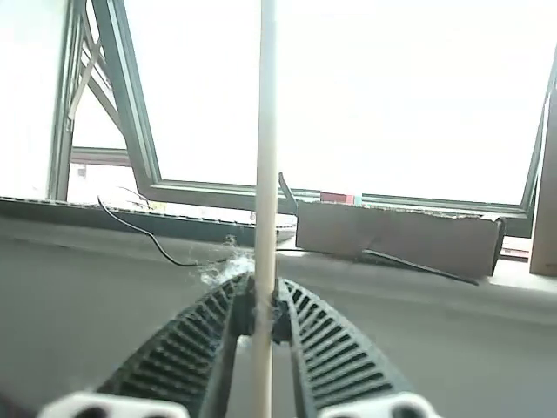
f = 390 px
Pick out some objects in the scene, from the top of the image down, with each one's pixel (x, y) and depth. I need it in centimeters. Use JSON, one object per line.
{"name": "metal framed window", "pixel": [452, 118], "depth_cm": 67.4}
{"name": "cardboard piece", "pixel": [466, 246], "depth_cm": 33.5}

